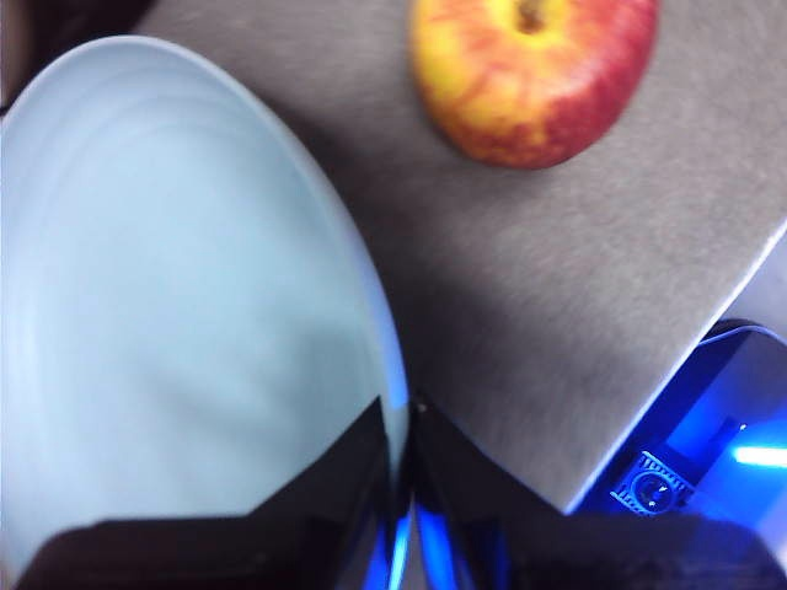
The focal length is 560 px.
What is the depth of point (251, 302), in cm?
17.2
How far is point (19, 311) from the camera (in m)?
0.219
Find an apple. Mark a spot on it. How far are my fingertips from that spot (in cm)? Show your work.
Where the fingertips would meet: pixel (402, 408), depth: about 13.3 cm
Apple: pixel (525, 80), depth: about 14.2 cm
Ahead = object depth - fingertip depth = 14.2 - 13.3 = 0.9 cm
Right of the fingertips: about 3.1 cm
Down from the fingertips: about -8.2 cm
Distance = sqrt(ahead^2 + right^2 + down^2) = sqrt(0.9^2 + 3.1^2 + (-8.2)^2) = 8.8 cm
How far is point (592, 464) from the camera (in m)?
0.183
